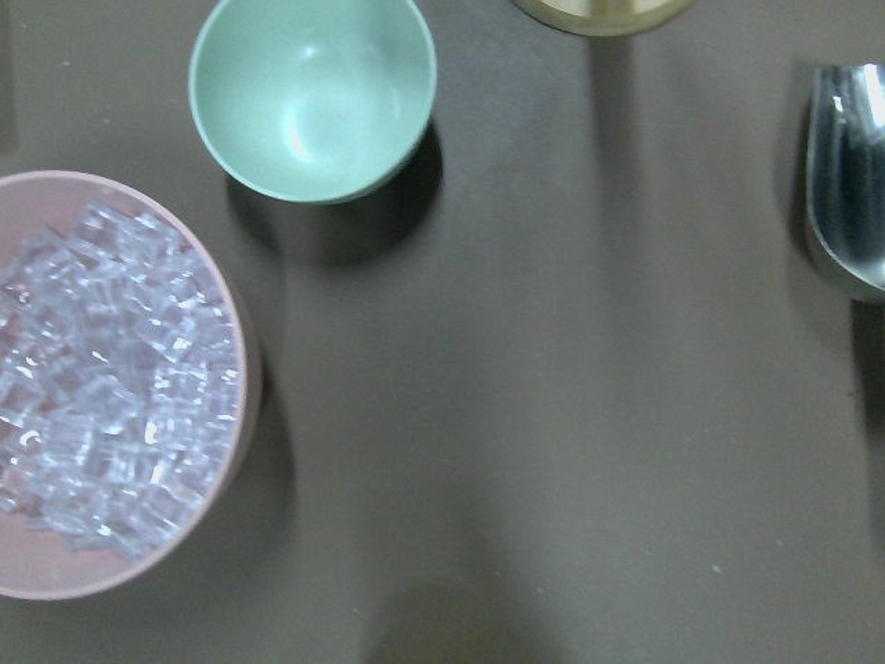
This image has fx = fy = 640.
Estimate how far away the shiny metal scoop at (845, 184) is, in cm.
34.9
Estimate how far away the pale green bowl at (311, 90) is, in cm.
35.7
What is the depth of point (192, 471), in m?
0.332
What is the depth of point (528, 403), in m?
0.368
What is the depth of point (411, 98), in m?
0.366
